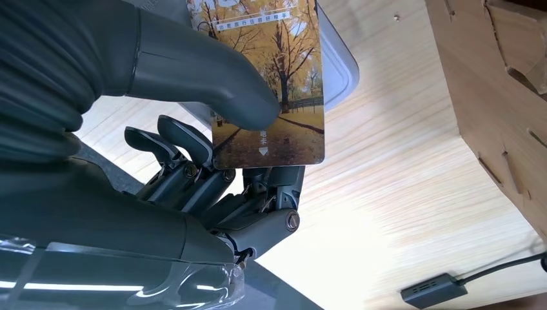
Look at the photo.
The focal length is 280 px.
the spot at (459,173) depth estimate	24.9 centimeters
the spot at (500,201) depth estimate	27.4 centimeters
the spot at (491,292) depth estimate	41.0 centimeters
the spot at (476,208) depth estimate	28.0 centimeters
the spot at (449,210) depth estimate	28.2 centimeters
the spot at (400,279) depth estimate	37.6 centimeters
